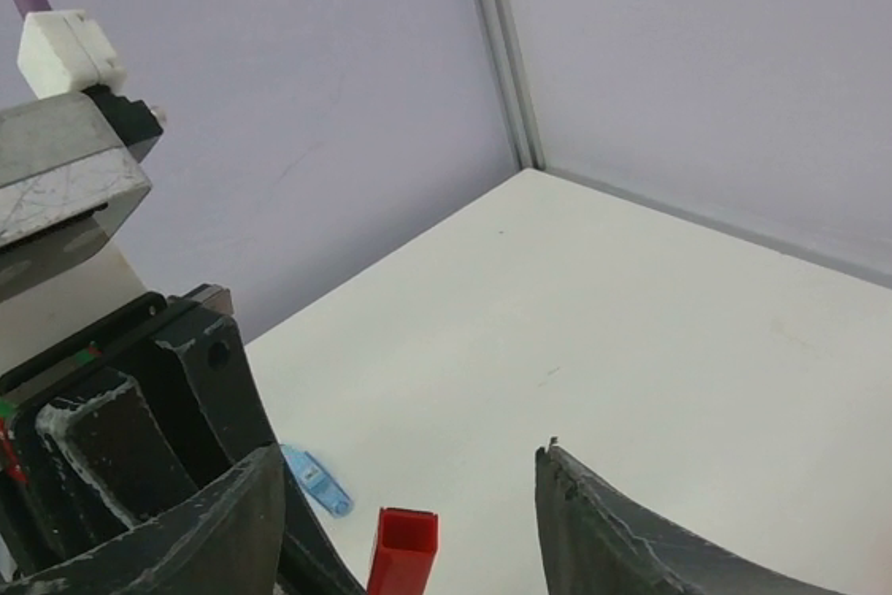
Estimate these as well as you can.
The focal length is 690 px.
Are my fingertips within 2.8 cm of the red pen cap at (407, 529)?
Yes

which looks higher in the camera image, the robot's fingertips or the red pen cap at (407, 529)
The robot's fingertips

